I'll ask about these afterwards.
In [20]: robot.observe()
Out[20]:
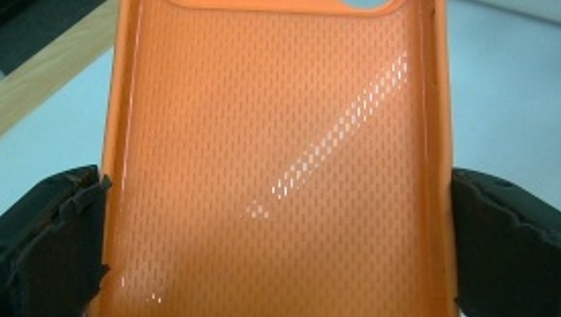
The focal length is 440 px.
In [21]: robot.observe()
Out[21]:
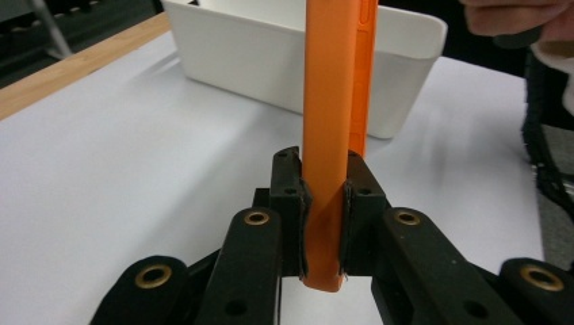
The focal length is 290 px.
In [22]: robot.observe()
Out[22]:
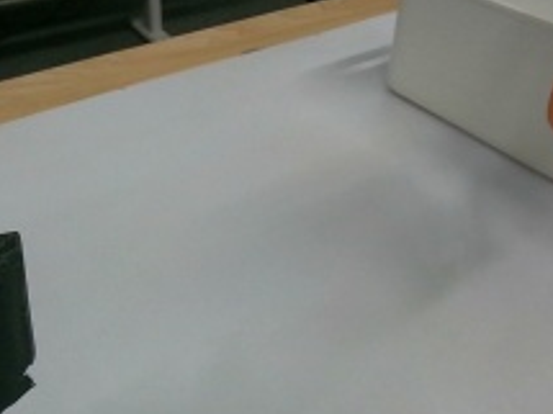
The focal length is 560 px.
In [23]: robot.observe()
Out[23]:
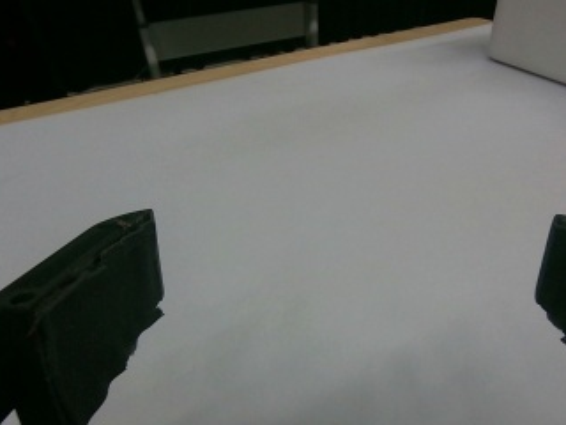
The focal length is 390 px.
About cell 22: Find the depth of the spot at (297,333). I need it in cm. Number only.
26.6
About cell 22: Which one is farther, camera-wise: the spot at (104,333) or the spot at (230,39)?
spot at (230,39)
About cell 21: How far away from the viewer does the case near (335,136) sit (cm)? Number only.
8.2
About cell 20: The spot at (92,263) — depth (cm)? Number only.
7.9
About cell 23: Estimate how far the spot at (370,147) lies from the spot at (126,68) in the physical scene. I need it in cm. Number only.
168.5
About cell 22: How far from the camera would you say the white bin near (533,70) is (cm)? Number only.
35.5
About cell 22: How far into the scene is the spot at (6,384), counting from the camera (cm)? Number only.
7.9
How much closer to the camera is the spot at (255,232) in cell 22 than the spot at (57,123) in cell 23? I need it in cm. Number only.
5.5
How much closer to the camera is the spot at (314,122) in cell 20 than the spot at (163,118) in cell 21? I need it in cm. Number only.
21.5
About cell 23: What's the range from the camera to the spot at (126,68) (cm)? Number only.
170.8
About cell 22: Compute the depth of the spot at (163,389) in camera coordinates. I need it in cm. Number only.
23.6
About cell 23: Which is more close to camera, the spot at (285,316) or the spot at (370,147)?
spot at (285,316)
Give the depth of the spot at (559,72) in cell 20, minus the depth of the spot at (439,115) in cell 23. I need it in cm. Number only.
-5.0
